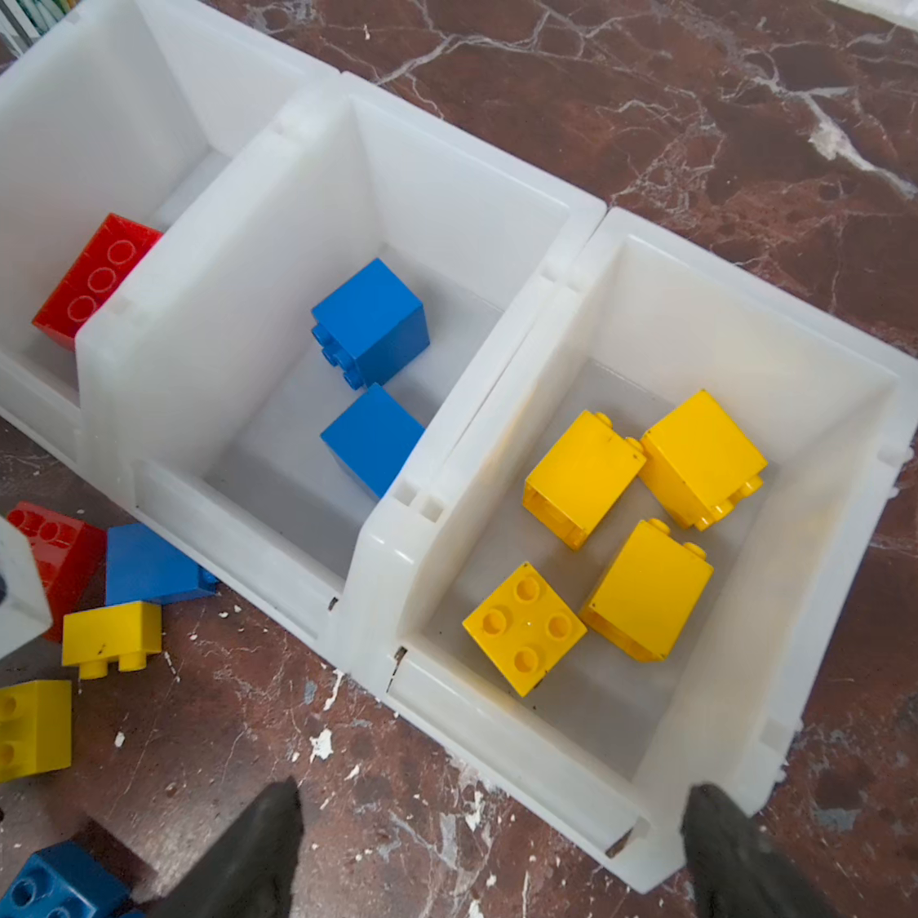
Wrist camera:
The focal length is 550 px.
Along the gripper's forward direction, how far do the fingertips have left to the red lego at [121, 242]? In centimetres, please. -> 23.1 centimetres
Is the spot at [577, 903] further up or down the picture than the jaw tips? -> down
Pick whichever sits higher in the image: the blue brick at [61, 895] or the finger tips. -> the finger tips
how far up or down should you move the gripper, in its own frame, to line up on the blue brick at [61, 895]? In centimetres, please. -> 11.9 centimetres down
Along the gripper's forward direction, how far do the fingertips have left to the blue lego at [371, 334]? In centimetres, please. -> 18.0 centimetres
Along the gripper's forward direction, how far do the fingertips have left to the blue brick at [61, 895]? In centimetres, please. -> 5.4 centimetres
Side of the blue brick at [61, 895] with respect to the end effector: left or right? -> left
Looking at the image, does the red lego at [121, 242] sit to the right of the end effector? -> nope
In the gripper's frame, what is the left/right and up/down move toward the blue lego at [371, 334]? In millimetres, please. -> 46 millimetres to the left / 37 millimetres up
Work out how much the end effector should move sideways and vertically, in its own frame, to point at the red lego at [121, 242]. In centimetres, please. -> 17.2 centimetres to the left / 6.8 centimetres up
